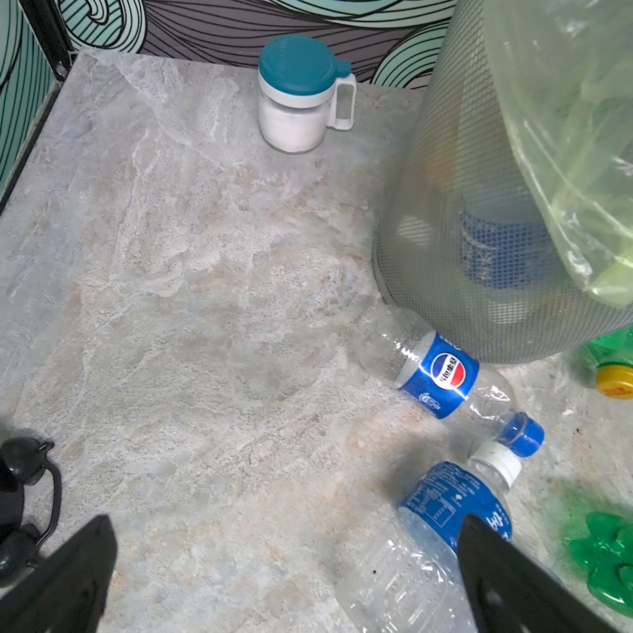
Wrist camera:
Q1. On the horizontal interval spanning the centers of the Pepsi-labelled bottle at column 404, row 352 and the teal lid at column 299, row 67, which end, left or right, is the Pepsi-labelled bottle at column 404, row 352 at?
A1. Right

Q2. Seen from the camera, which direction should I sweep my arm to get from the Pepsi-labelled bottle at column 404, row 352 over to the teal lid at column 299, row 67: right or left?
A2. Left

